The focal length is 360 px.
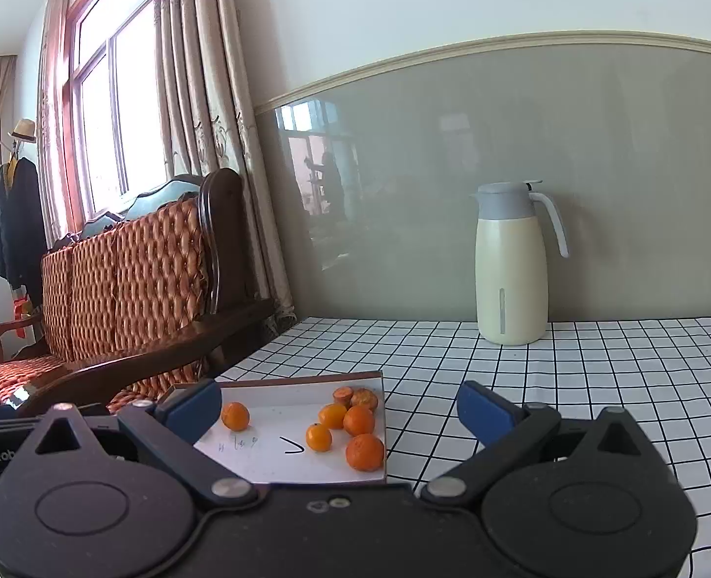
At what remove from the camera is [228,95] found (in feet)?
2.638

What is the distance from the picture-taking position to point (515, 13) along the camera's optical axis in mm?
528

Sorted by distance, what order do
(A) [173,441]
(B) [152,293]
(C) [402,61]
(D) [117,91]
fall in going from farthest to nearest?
(D) [117,91] → (B) [152,293] → (C) [402,61] → (A) [173,441]

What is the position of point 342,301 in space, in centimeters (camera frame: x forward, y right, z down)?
(88.8, -3.0, 3.1)

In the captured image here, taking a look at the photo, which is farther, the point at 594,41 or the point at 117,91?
the point at 117,91

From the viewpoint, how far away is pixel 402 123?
0.704 metres

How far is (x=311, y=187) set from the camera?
84.3cm

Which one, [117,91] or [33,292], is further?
[33,292]

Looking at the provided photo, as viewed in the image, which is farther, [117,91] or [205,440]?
[117,91]

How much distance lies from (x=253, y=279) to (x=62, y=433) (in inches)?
34.14

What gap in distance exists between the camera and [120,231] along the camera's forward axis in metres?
0.997

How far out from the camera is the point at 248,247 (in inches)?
34.90

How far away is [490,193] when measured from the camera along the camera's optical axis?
552mm

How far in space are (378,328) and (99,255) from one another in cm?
102.8

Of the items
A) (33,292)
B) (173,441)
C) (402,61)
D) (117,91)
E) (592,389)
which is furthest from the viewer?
(33,292)

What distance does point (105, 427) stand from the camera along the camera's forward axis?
0.070 meters

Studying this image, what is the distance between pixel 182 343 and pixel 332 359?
11.35 inches

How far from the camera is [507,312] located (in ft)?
1.873

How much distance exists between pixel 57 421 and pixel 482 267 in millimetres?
608

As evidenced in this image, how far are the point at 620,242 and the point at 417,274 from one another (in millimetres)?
440

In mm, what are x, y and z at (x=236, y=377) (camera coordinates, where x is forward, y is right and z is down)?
(626, -214, 160)

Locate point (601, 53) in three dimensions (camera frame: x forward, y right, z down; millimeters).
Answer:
(471, 477, -453)

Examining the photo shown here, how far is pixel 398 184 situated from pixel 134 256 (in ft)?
2.540
